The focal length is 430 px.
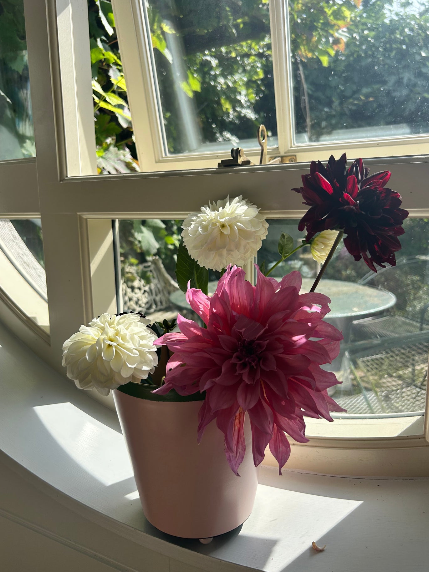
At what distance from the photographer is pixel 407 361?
2.60 ft

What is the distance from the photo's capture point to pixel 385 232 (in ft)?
1.63

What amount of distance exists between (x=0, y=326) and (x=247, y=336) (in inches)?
37.7

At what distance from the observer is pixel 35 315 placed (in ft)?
3.89

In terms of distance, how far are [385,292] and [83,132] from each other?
0.76 m

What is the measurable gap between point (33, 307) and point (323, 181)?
0.96 m

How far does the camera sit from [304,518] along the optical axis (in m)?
0.72

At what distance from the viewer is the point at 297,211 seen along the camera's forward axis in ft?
2.38

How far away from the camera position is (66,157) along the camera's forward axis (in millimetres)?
958

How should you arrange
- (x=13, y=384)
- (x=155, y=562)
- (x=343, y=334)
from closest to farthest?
(x=155, y=562) < (x=343, y=334) < (x=13, y=384)

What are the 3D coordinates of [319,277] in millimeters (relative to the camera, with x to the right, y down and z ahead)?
(143, -12, 585)

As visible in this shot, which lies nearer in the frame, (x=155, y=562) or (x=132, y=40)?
(x=155, y=562)

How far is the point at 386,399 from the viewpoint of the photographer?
0.82m

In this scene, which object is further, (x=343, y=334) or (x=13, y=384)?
(x=13, y=384)

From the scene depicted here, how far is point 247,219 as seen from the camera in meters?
0.59

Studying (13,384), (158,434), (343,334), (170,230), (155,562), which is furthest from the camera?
(170,230)

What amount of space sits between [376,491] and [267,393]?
428 millimetres

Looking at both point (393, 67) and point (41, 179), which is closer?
point (393, 67)

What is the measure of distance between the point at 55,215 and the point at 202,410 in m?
0.66

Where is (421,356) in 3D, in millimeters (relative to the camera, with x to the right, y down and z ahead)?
(371, 127, 776)

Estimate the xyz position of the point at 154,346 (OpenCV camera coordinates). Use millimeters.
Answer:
(-80, 79, 569)

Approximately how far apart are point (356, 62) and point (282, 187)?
13.9 inches

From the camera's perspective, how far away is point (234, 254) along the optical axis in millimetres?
585
